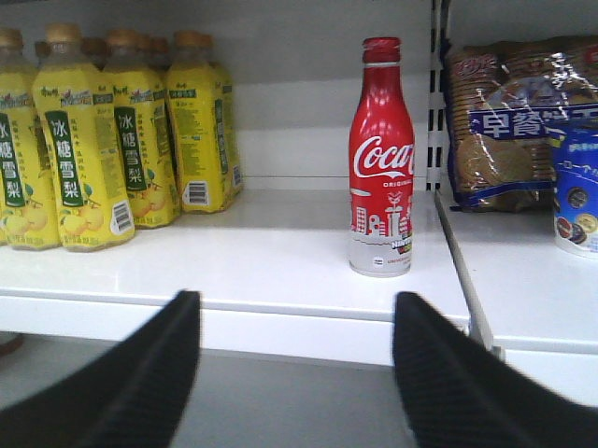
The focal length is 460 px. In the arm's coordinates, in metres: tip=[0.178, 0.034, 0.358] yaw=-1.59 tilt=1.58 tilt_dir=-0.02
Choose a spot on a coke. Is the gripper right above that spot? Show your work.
Coke: pixel (380, 159)
Spot straight below the gripper: below the image
Gap right in the image ≈ 0.063 m
Gap up in the image ≈ 0.238 m
Image right, in the arm's axes = (cos(yaw), sin(yaw)) = (cos(-1.59), sin(-1.59)) = (-0.019, -1.000)
Image up, in the arm's axes = (-sin(yaw), cos(yaw)) = (1.000, -0.019)
Move = gap right × image right + gap up × image up = 0.063 × (-0.019, -1.000) + 0.238 × (1.000, -0.019) = (0.237, -0.068) m
Target = tip + move = (0.178, 0.034) + (0.237, -0.068) = (0.415, -0.034) m
Length of the move = √(0.237² + (-0.068)²) = 0.247 m
Lined up (within 0.02 m)? 0.247 ≥ 0.02, so no
